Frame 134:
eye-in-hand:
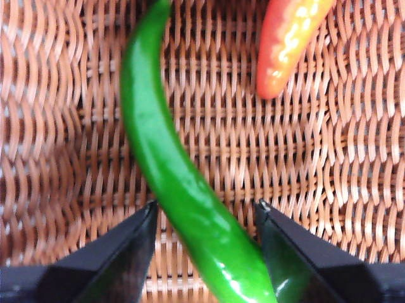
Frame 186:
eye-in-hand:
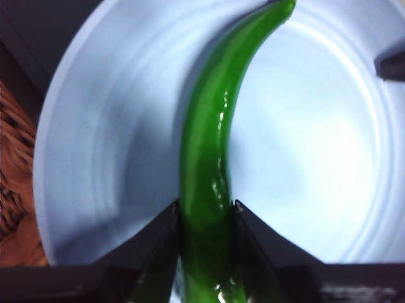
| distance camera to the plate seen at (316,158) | 6.8 in |
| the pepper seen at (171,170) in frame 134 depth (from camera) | 4.9 in |
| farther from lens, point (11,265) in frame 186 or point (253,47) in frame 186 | point (11,265) in frame 186 |
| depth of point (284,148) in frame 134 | 6.3 in |
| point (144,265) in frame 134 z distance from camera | 4.1 in |
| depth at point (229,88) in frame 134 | 6.2 in |
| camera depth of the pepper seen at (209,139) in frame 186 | 4.6 in |
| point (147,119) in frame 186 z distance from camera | 5.8 in |
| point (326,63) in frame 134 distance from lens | 6.4 in |
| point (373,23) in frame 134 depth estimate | 5.8 in |
